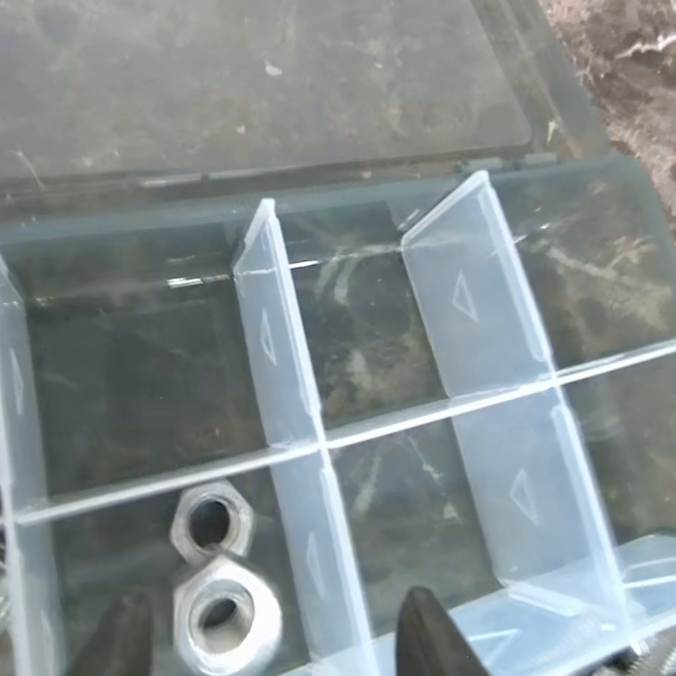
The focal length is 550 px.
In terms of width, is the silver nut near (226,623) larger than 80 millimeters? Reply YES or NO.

NO

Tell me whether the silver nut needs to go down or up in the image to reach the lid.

Up

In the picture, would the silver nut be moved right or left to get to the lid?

Left

